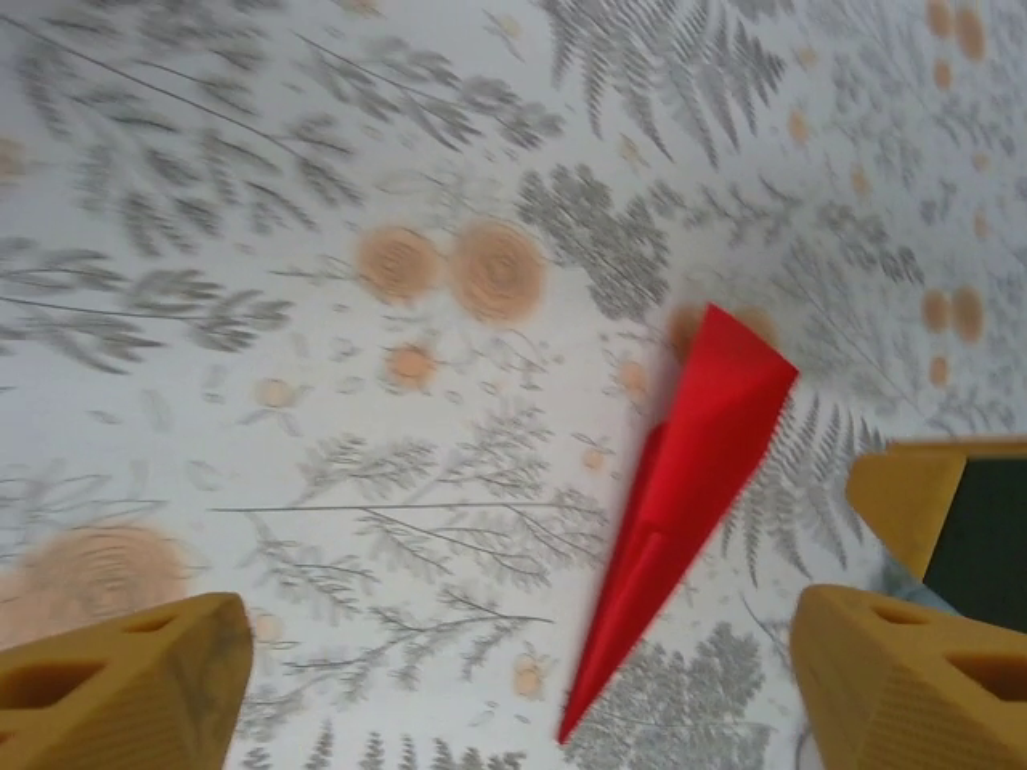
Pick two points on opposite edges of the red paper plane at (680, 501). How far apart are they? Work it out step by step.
True size ≈ 19.3 cm
Opposite edges: (577, 724), (757, 335)
Size in the image = √((757 − 577)² + (724 − 335)²) = 429 px
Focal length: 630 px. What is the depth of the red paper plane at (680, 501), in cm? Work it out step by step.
Depth = focal length × true size ÷ size in the image = 630 × 19.3 ÷ 429 = 28.3 cm
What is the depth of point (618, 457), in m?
0.279
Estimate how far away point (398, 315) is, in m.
0.234
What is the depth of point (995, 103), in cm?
45.5
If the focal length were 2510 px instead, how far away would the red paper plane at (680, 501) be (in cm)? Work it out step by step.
Depth = focal length × true size ÷ size in the image = 2510 × 19.3 ÷ 429 = 112.9 cm
